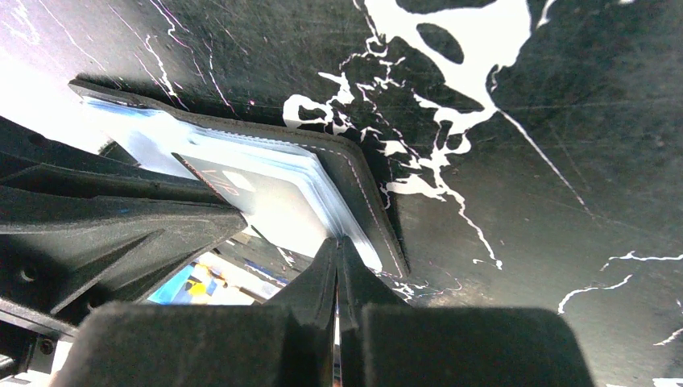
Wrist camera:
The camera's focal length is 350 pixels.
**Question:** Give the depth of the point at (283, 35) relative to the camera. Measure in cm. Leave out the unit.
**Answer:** 7.8

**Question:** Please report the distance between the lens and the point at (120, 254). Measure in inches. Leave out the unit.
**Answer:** 5.4

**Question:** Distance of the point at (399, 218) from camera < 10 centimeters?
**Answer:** No

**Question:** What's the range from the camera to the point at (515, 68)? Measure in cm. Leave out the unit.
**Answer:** 5.9

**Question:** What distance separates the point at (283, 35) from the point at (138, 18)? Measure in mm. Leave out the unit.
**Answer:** 51

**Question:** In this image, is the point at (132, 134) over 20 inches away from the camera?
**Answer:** No

